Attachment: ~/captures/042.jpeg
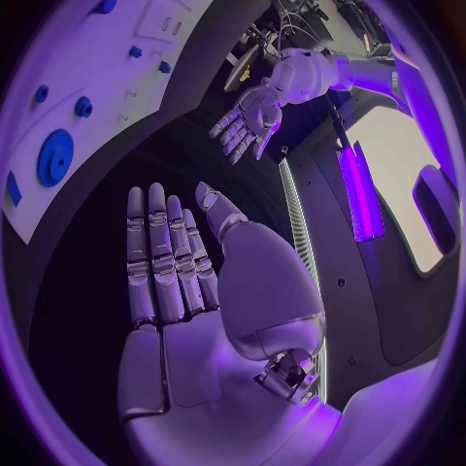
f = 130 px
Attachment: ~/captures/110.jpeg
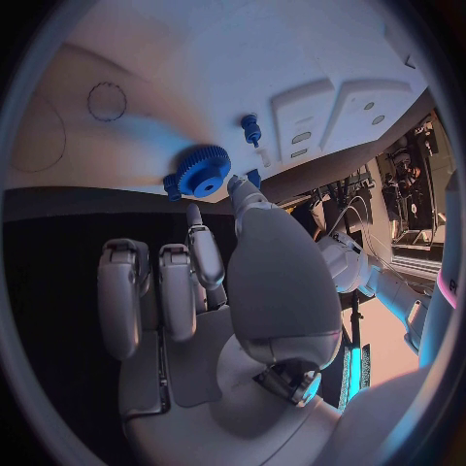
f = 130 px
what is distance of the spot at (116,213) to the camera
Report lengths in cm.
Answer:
17 cm
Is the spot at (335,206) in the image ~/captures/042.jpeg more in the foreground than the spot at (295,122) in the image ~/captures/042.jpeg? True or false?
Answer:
true
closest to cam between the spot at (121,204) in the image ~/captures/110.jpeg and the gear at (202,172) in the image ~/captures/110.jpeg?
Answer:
the gear at (202,172) in the image ~/captures/110.jpeg
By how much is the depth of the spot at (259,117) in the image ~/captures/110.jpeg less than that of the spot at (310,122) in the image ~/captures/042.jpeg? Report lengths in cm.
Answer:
184 cm
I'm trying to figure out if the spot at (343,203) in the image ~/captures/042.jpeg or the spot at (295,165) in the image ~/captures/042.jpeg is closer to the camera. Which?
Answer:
the spot at (343,203) in the image ~/captures/042.jpeg
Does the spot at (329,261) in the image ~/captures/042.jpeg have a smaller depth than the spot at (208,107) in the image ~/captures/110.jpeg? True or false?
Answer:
false
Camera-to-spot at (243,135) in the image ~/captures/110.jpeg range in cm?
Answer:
11 cm
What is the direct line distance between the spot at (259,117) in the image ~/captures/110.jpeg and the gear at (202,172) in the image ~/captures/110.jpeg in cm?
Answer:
7 cm
